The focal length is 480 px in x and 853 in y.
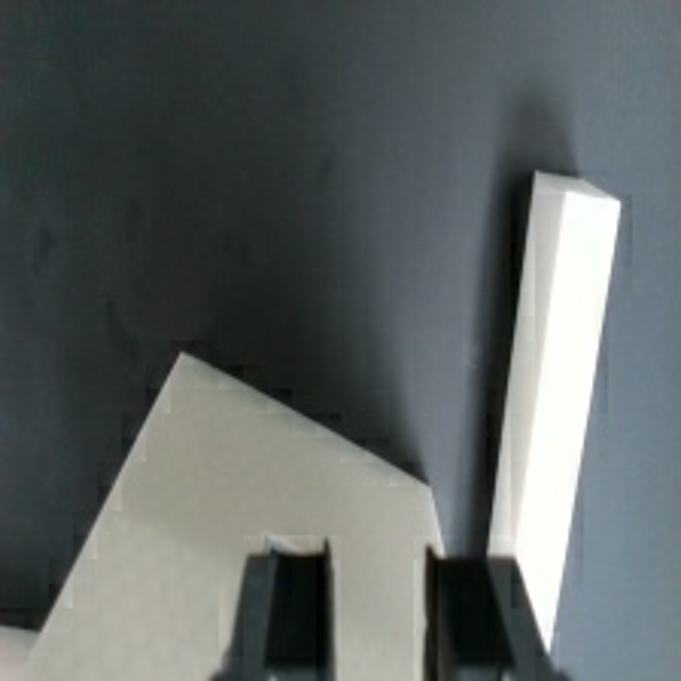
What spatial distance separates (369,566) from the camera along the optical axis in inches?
6.84

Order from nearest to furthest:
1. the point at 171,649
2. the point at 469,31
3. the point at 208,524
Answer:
1. the point at 171,649
2. the point at 208,524
3. the point at 469,31

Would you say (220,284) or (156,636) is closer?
(156,636)

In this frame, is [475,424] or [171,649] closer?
[171,649]

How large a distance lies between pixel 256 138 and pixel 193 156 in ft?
0.089

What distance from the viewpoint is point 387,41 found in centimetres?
19.3

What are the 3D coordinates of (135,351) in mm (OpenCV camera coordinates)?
(-94, 4, 215)

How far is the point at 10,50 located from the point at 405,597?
0.195 meters

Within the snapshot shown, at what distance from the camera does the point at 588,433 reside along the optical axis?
22.4cm

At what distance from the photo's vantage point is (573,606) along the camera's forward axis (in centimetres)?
24.1

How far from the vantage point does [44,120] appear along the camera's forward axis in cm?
19.6

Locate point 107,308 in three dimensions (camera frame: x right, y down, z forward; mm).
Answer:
(-104, -7, 211)

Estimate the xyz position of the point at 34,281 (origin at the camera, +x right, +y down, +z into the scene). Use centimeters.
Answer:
(-13.4, -1.3, 20.9)

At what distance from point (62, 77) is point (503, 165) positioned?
0.181m

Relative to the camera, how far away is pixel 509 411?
0.217 metres

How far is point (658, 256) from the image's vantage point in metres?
0.209

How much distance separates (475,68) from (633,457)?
12.9 centimetres

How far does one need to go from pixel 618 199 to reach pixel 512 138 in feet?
0.160

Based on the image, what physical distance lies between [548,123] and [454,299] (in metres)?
0.055

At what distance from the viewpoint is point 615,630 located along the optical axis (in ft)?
0.802

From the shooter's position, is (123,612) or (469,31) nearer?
(123,612)

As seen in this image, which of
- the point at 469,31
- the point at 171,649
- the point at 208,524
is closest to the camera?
the point at 171,649

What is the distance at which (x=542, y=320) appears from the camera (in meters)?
0.187
